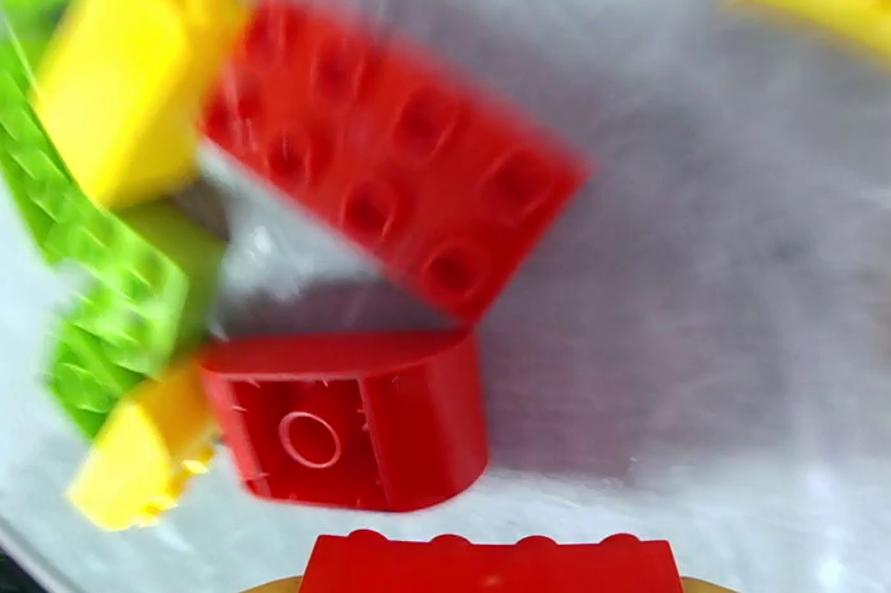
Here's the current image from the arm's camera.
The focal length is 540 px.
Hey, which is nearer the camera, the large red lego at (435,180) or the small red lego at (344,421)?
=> the large red lego
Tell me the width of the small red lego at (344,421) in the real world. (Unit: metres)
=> 0.04 m
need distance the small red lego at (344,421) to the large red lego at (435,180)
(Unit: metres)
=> 0.05 m
